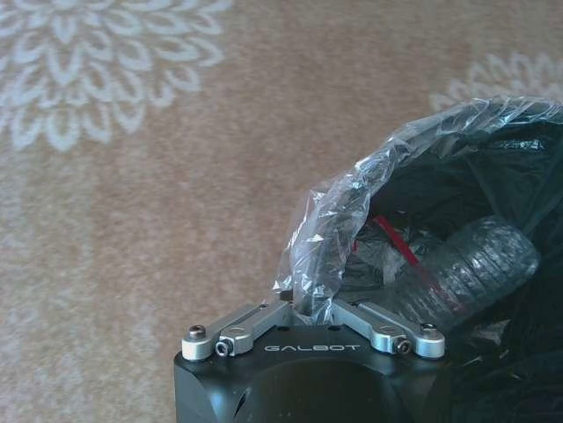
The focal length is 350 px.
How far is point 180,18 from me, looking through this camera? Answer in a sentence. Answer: Seen from the camera, point 180,18 lies at a depth of 0.486 m.
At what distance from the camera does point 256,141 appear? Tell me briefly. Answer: Point 256,141 has a depth from the camera of 0.460 m.
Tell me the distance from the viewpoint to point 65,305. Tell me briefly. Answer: Along the camera's viewing axis, point 65,305 is 0.390 m out.
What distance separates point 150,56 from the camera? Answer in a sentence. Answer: As far as I can tell, point 150,56 is 0.468 m from the camera.
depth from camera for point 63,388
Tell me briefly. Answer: Point 63,388 lies at roughly 0.367 m from the camera.
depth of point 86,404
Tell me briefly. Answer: Point 86,404 sits 0.365 m from the camera.
